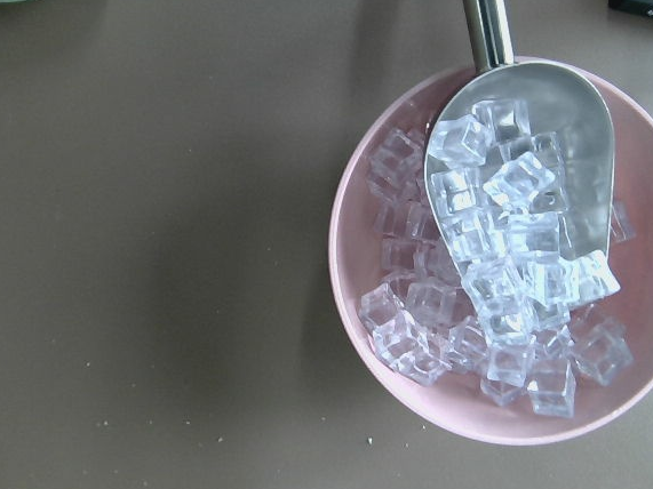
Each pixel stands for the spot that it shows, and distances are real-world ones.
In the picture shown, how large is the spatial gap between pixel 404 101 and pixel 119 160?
19.3 cm

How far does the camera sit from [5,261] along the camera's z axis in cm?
33.8

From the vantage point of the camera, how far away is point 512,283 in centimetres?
27.3

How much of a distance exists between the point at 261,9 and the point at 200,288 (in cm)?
19.1

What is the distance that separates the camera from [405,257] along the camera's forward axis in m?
0.329

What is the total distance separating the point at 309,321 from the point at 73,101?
0.209 metres

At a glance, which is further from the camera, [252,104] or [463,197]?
[252,104]

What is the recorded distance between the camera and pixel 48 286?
0.340 meters

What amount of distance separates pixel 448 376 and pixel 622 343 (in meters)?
0.098

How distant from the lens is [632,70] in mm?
379

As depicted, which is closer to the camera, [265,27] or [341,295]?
[341,295]

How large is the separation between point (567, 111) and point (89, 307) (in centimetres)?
30.4

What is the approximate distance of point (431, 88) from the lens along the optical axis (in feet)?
0.873

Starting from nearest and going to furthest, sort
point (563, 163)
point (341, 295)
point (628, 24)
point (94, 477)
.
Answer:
point (341, 295) < point (563, 163) < point (94, 477) < point (628, 24)

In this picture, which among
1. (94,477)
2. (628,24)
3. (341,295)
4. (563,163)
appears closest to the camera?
(341,295)

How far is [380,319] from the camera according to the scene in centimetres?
30.0

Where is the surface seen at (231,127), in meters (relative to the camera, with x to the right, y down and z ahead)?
(-0.063, -0.078, 0.353)

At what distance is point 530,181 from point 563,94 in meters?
0.046

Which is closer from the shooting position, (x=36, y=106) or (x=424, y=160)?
(x=424, y=160)

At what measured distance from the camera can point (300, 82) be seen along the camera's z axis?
358mm

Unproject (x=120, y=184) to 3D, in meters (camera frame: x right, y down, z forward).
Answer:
(-0.133, -0.039, 0.346)

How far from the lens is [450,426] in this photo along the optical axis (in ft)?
0.847

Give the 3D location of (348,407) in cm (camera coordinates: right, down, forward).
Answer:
(1.5, 10.9, 35.1)
